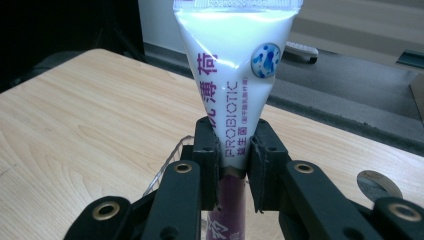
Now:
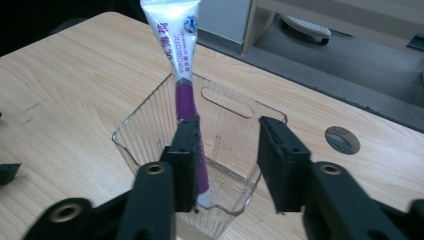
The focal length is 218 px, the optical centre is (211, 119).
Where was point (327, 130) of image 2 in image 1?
[358, 176]
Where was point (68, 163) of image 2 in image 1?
out of view
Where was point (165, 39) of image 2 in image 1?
moved
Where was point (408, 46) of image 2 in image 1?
[398, 62]
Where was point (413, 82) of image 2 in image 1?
[403, 95]
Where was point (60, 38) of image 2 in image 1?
[38, 83]
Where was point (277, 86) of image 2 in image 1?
[291, 124]
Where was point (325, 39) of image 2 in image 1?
[313, 58]
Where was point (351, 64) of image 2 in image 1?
[342, 81]
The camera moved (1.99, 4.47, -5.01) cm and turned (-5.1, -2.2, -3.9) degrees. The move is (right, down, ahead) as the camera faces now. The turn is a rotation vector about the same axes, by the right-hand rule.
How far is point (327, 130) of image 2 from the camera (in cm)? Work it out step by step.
Match in image 1: (358, 176)
Lens distortion: small
Without the rotation = (358, 176) rotated by (5.1, 2.2, 3.9) degrees = (364, 167)
Disparity in x = 364 - 327 = 37 px
Pixels from centre = 364 - 211 = 153 px
Depth = (focal length × move right - pixels from centre × move ahead) / disparity = (218 × 1.99 - 153 × (-5.01)) / 37 = (433.82 - (-766.53)) / 37 = 1200.35 / 37 = 32.4 cm
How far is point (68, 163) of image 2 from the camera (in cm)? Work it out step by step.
Match in image 1: out of view, so can't triangulate
Depth ≈ 25.8 cm
